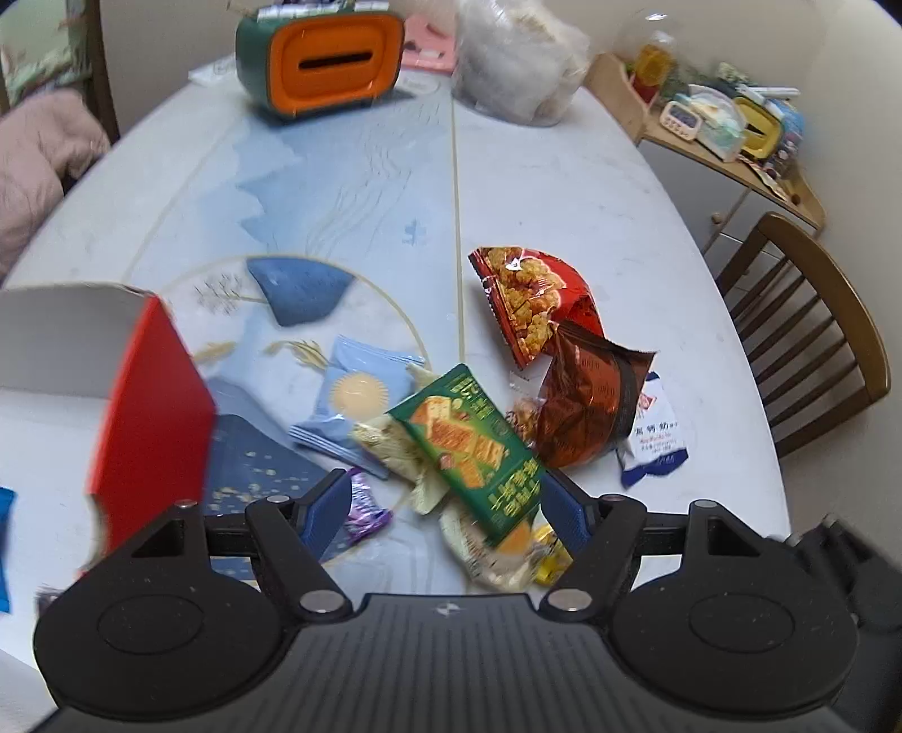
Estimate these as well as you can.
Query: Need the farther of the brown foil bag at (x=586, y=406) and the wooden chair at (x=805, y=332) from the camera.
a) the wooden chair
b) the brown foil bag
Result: a
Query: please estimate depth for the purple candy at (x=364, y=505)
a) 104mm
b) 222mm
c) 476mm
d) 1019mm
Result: b
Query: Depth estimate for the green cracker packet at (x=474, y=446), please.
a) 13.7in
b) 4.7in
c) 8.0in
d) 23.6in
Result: c
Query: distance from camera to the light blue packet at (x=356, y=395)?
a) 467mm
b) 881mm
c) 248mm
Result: c
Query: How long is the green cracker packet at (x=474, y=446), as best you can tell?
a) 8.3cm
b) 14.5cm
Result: a
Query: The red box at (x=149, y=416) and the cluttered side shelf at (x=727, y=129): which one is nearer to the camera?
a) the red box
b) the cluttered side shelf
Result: a
